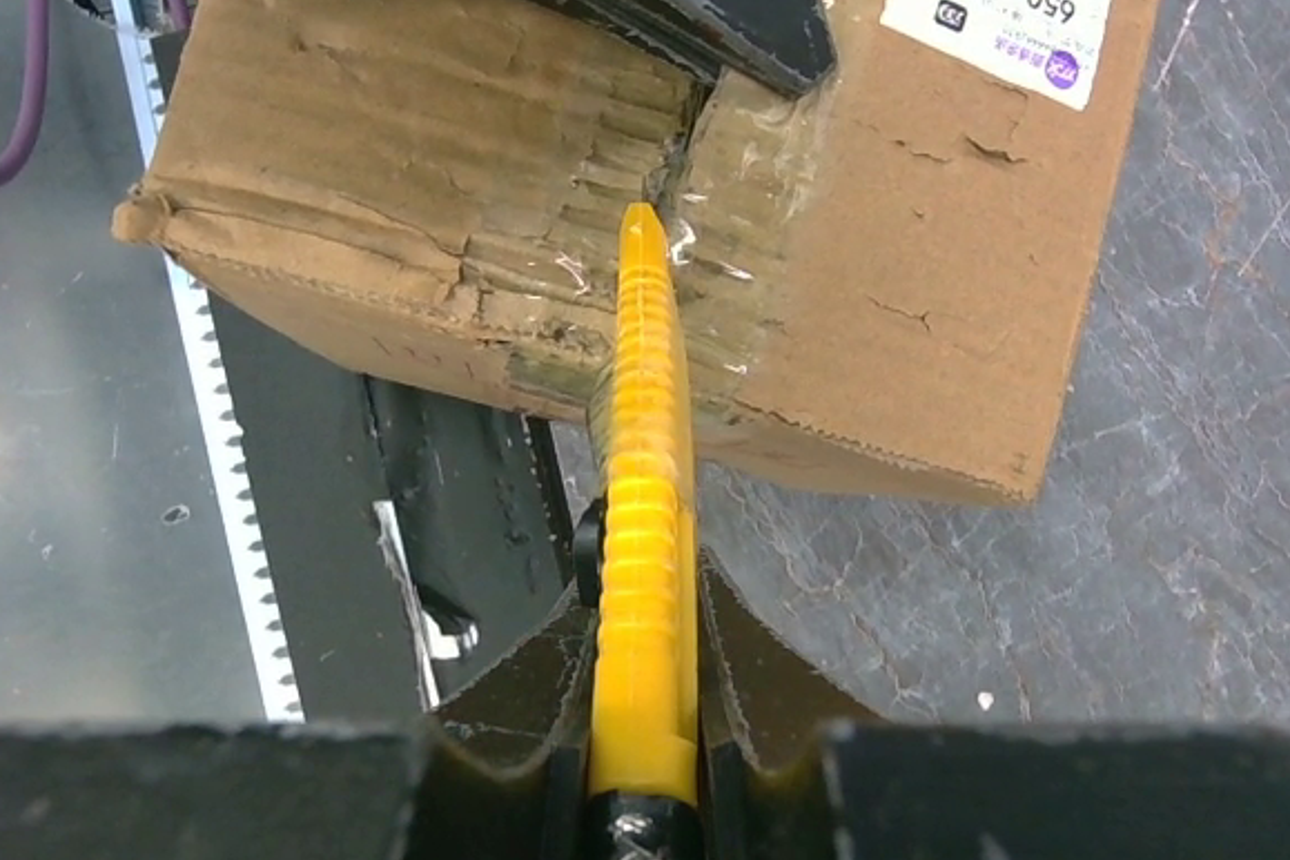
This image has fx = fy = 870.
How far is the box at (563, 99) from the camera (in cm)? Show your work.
Physical span: about 18.1 cm
Opposite edges: (198, 17), (1104, 222)
Apparent span = sqrt((1104 - 198)^2 + (222 - 17)^2) = 929 px
Depth = focal length * physical span / apparent span = 870 * 18.1 / 929 = 17.0 cm
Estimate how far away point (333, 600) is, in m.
0.348
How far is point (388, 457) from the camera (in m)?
0.353
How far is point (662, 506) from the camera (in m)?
0.095
